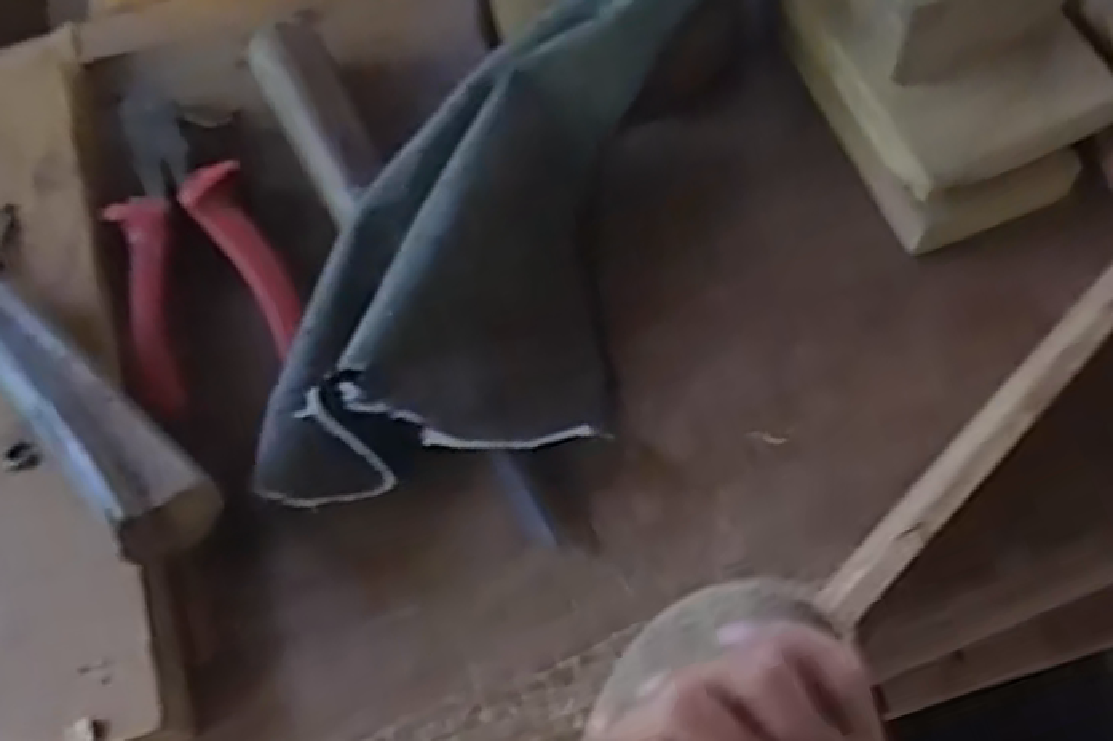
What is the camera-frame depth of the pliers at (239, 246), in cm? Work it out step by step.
Edge pixels: (122, 100), (186, 411)
Actual span across the view ≈ 11.9 cm
Apparent span = √((186 - 122)² + (411 - 100)²) = 318 px
Focal length ≈ 1050 px
Depth = focal length × actual span / apparent span = 1050 × 11.9 / 318 = 39.3 cm
